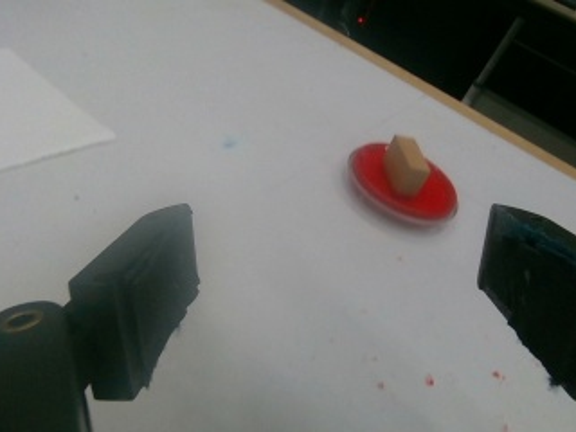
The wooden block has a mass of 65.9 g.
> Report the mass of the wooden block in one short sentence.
The wooden block has a mass of 65.9 g.
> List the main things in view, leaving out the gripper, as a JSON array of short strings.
["wooden block", "red dish", "white sheet", "white table"]
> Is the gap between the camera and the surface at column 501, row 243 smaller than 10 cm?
Yes
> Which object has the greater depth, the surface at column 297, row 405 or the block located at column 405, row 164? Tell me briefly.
Probably the block located at column 405, row 164.
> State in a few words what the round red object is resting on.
A white tabletop.
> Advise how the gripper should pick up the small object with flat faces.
Grip it gently by opposite sides.
